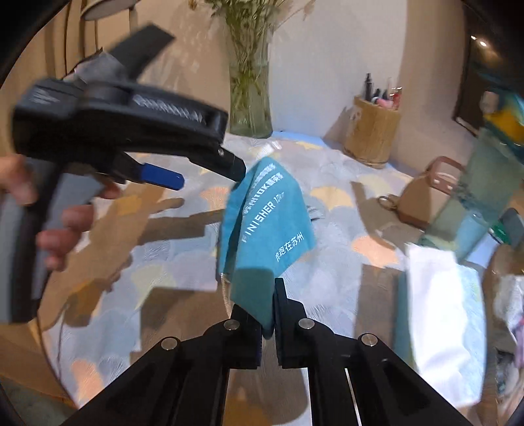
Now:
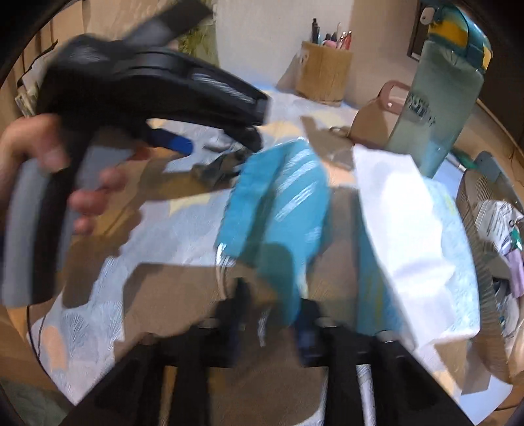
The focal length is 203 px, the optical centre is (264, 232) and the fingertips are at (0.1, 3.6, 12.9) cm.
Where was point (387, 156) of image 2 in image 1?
[436, 255]
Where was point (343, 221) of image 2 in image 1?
[384, 303]
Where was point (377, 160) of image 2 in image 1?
[427, 257]
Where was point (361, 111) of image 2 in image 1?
[410, 185]
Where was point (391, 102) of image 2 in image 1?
[438, 178]
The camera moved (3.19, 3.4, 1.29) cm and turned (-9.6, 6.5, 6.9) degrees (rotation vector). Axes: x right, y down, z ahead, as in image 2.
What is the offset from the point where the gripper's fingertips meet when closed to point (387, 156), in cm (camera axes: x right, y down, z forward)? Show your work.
Same point in image 1: (436, 255)
Lens distortion: too large to triangulate
Estimated depth ≈ 11.5 cm
Right of the camera ≈ 8.6 cm
Down from the camera ≈ -5.2 cm
From the fingertips = (right, down, depth) - fingertips = (8.6, -5.2, 11.5) - (0.1, 3.6, 12.9) = (8.5, -8.8, -1.4) cm
Between the fingers? no
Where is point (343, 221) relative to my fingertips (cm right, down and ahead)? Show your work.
Same point in image 1: (384, 303)
Lens distortion: too large to triangulate
Estimated depth ≈ 16.0 cm
Right of the camera ≈ 6.6 cm
Down from the camera ≈ -0.9 cm
From the fingertips = (right, down, depth) - fingertips = (6.6, -0.9, 16.0) - (0.1, 3.6, 12.9) = (6.5, -4.5, 3.1) cm
Between the fingers? no
